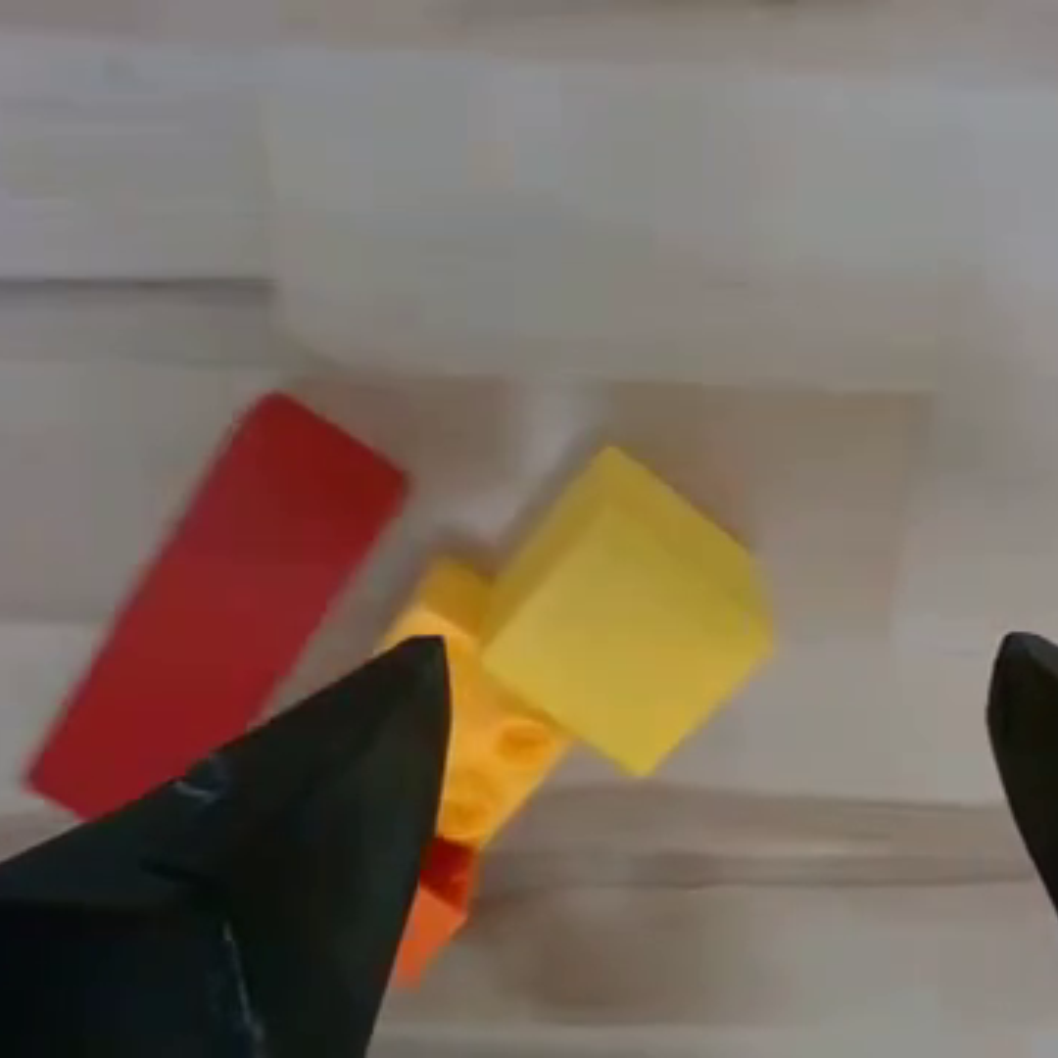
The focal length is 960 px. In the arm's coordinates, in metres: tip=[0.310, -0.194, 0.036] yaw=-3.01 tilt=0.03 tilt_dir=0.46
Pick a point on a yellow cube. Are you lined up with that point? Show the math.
Yellow cube: at (627, 618)
Where the gripper would land: (733, 614)
Offset right in the image ≈ -0.014 m
Offset up in the image ≈ 0.000 m
Image right, in the arm's axes = (cos(yaw), sin(yaw)) = (cos(-3.01), sin(-3.01)) = (-0.991, -0.131)
Image up, in the arm's axes = (-sin(yaw), cos(yaw)) = (0.131, -0.991)
Move = offset right · image right + offset up · image up = -0.014 · (-0.991, -0.131) + 0.000 · (0.131, -0.991) = (0.014, 0.002) m
Goal = tip + move = (0.310, -0.194) + (0.014, 0.002) = (0.324, -0.192) m
Distance to move = √(0.014² + 0.002²) = 0.014 m
Lined up (within 0.02 m)? 0.014 < 0.02, so yes
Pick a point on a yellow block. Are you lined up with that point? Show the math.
Yellow block: at (509, 747)
Where the gripper would land: (733, 614)
Offset right in the image ≈ -0.032 m
Offset up in the image ≈ -0.026 m
Image right, in the arm's axes = (cos(yaw), sin(yaw)) = (cos(-3.01), sin(-3.01)) = (-0.991, -0.131)
Image up, in the arm's axes = (-sin(yaw), cos(yaw)) = (0.131, -0.991)
Move = offset right · image right + offset up · image up = -0.032 · (-0.991, -0.131) + (-0.026) · (0.131, -0.991) = (0.028, 0.030) m
Goal = tip + move = (0.310, -0.194) + (0.028, 0.030) = (0.338, -0.164) m
Distance to move = √(0.028² + 0.030²) = 0.041 m
Lined up (within 0.02 m)? 0.041 ≥ 0.02, so no
